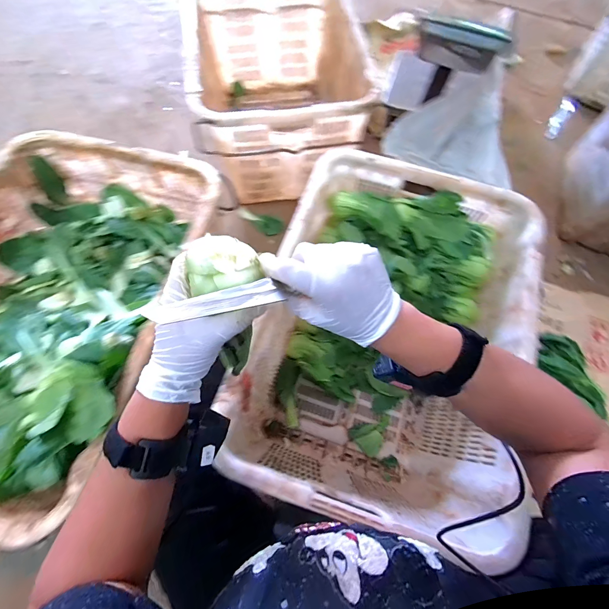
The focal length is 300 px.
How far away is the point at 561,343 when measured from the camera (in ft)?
2.726

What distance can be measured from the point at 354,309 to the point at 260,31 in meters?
1.305

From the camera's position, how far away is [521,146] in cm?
128.3

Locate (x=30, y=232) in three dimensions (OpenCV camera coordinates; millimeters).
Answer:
(-629, -166, 695)

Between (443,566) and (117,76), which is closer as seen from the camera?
(443,566)

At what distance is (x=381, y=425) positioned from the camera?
778 millimetres

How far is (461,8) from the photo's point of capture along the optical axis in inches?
51.65

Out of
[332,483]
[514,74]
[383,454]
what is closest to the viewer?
[332,483]

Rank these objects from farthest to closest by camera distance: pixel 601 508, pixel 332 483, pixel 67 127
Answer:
pixel 67 127 → pixel 332 483 → pixel 601 508

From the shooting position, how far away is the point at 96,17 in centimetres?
142.0

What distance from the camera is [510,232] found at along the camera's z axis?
0.662m

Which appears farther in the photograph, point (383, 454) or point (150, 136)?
point (150, 136)

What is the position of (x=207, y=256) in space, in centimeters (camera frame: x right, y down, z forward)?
(-8.1, -4.0, 25.3)

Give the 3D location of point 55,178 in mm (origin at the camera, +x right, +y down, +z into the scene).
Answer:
(-592, -300, 720)

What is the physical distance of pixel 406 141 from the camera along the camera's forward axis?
1085 mm

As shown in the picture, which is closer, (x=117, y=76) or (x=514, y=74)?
(x=117, y=76)

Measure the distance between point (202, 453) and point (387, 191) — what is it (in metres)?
0.661

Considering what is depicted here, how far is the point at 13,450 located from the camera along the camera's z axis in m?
0.439

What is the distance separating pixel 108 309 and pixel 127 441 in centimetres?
41.2

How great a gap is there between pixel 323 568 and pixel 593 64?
5.870 ft

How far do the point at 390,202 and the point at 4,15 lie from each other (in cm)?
222.5

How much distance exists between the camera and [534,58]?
1.368 metres

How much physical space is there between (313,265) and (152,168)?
0.596 m
